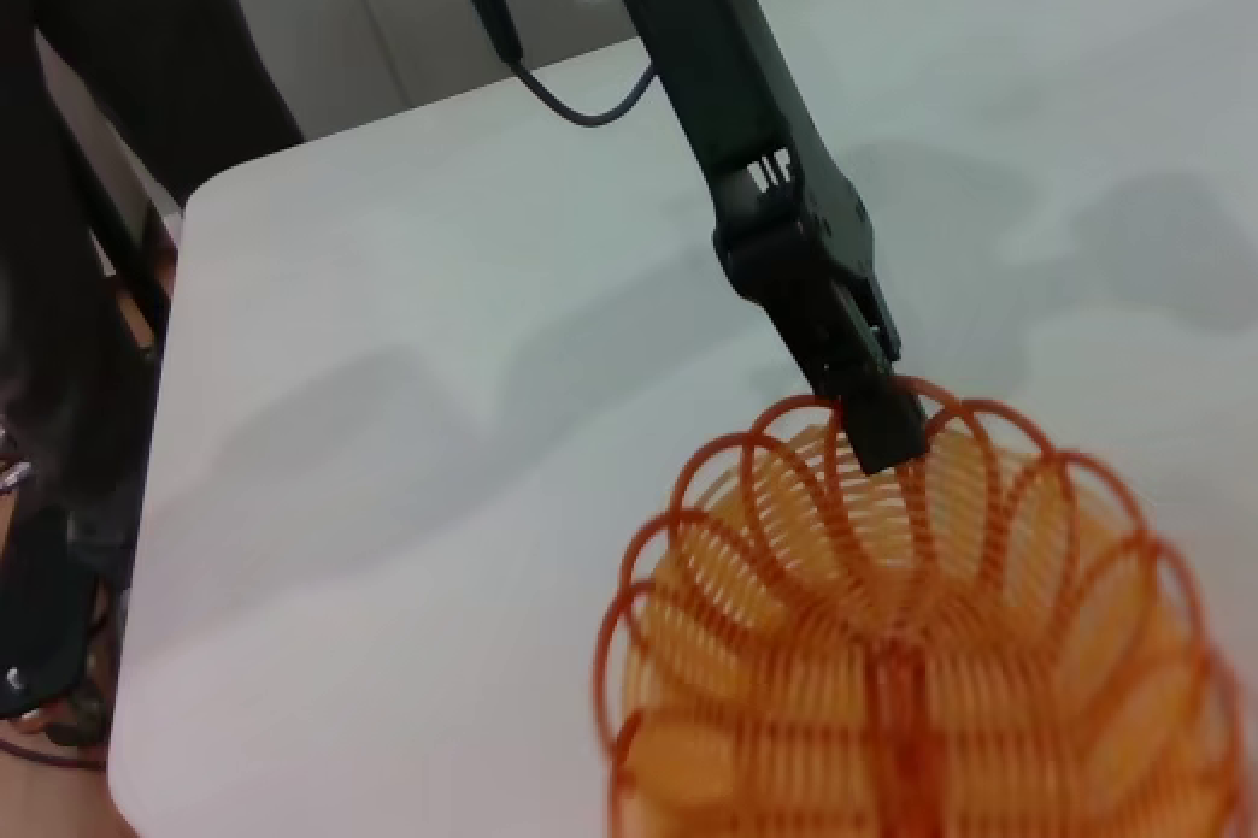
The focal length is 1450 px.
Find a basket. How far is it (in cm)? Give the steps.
Pixel: (955, 644)
Opposite edges: (610, 609), (1201, 609)
Size in pixels = 1201 − 610 = 591 px
True size ≈ 16.9 cm
Depth = focal length × true size ÷ size in pixels = 1450 × 16.9 ÷ 591 = 41.5 cm
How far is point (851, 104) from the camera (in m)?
0.67
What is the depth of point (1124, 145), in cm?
59.4
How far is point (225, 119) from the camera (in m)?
1.30
